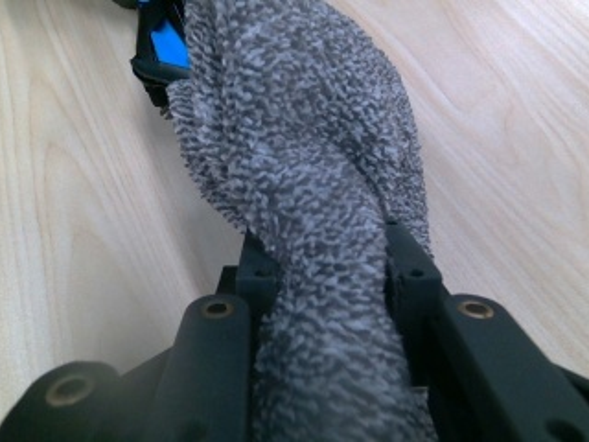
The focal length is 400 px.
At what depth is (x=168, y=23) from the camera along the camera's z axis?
15.0 centimetres

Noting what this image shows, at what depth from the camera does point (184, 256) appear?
14.3 cm

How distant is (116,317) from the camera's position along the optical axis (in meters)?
0.133

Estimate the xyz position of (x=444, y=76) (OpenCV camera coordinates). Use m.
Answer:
(0.068, -0.065, 0.182)

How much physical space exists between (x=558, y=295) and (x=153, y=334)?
139 millimetres

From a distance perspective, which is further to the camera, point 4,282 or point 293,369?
point 4,282

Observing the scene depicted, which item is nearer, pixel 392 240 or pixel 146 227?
pixel 392 240

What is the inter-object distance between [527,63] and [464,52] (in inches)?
1.13

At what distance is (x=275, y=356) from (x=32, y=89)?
172mm

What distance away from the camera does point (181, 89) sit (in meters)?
0.116

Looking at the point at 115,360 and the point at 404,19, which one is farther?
the point at 404,19

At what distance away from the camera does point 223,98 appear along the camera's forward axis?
0.098 meters

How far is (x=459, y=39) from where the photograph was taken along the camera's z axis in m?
0.192

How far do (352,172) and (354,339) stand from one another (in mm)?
41

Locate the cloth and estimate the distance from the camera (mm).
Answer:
(311, 166), 92 mm

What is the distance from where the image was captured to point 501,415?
4.9 cm

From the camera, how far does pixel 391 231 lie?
96 millimetres

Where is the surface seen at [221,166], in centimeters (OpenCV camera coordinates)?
(-1.8, -1.4, 10.0)

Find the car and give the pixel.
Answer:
(164, 43)
